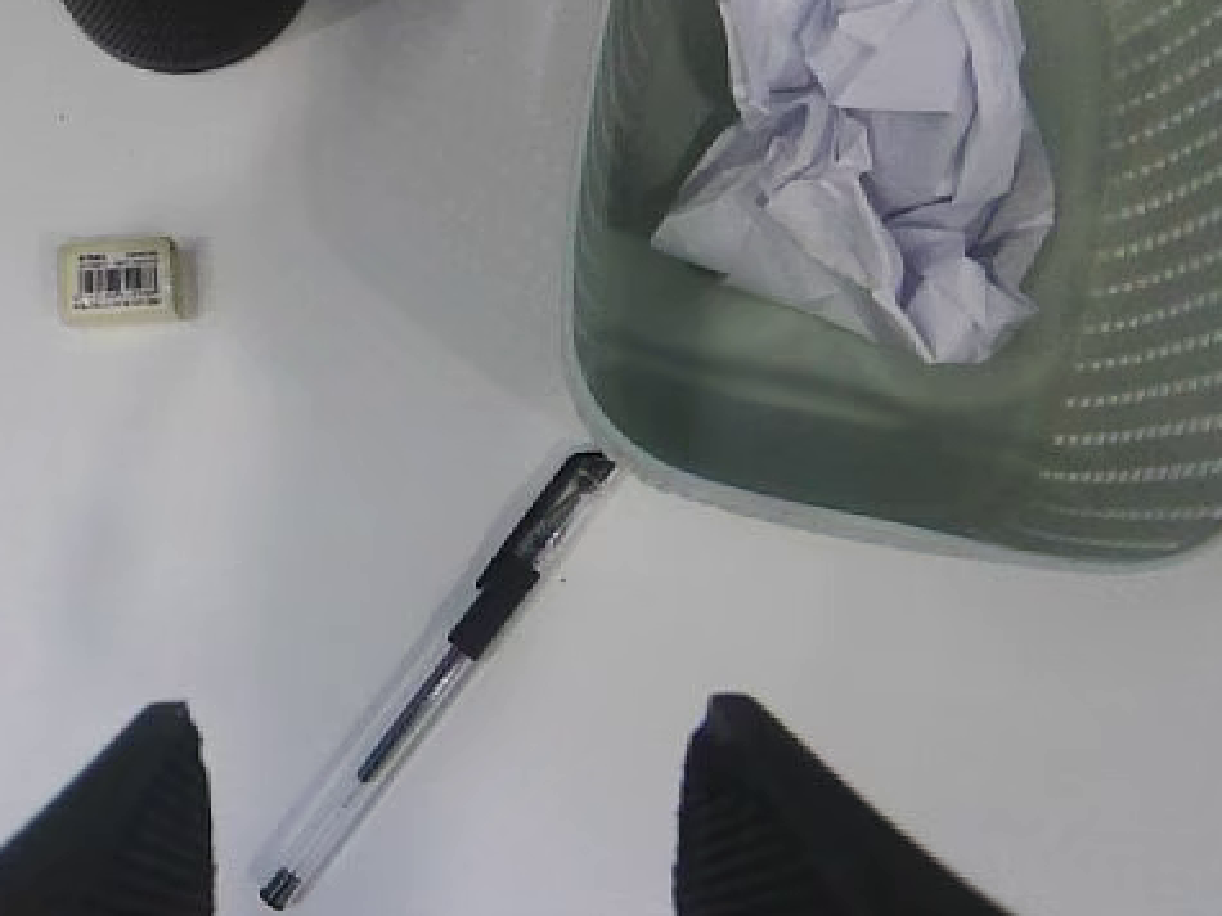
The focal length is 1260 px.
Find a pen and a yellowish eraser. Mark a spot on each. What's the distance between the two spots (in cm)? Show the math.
Pen: pixel (394, 732), depth ≈ 34.7 cm
Yellowish eraser: pixel (119, 281), depth ≈ 35.5 cm
Difference across the image ≈ 14.7 cm
Depth difference = 35.5 − 34.7 = 0.8 cm
Straight-line distance = √(difference across the image² + depth difference²) = √(14.7² + 0.8²) = 14.7 cm
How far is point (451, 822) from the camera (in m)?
0.35
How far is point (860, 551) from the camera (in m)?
0.35
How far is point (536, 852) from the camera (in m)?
0.34
